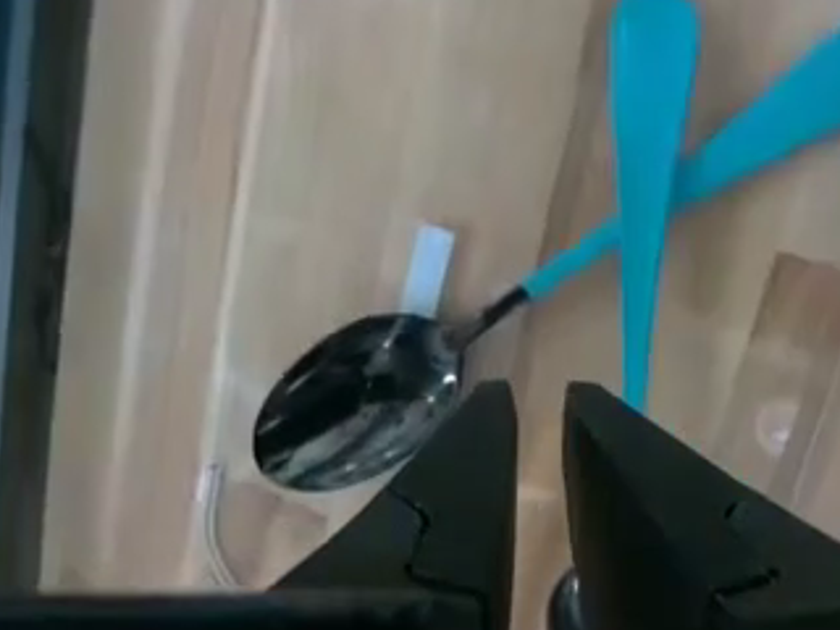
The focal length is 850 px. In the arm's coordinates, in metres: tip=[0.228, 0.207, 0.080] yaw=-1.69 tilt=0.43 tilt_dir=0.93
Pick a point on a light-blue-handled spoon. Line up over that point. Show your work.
Light-blue-handled spoon: at (358, 402)
Spot straight below the gripper: (644, 311)
Offset right in the picture: about -0.063 m
Offset up in the picture: about -0.023 m
Picture right, in the arm's axes = (cos(yaw), sin(yaw)) = (cos(-1.69), sin(-1.69)) = (-0.119, -0.993)
Picture up, in the arm's axes = (-sin(yaw), cos(yaw)) = (0.993, -0.119)
Move = offset right * picture right + offset up * picture up = -0.063 * (-0.119, -0.993) + (-0.023) * (0.993, -0.119) = (-0.015, 0.065) m
New position = tip + move = (0.228, 0.207) + (-0.015, 0.065) = (0.213, 0.272) m
Length of the move = sqrt((-0.015)^2 + 0.065^2) = 0.067 m
Lined up before the move (within 0.02 m)? 0.067 >= 0.02, so no
